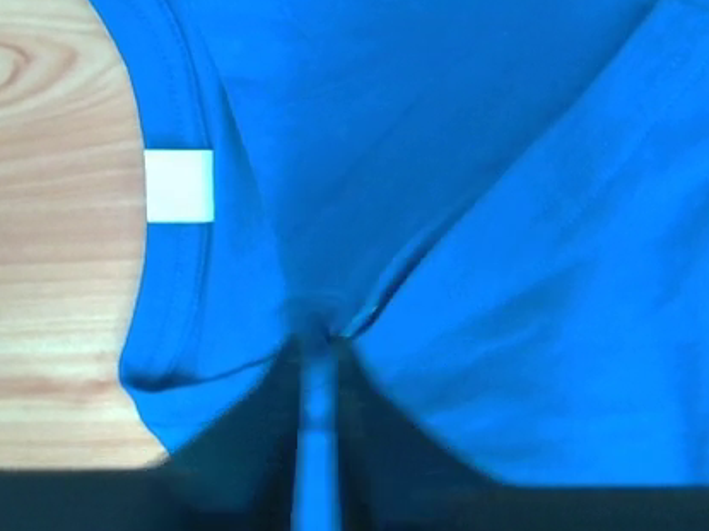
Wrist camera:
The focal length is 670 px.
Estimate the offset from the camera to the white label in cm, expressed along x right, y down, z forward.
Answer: (-5.1, -2.3, 23.7)
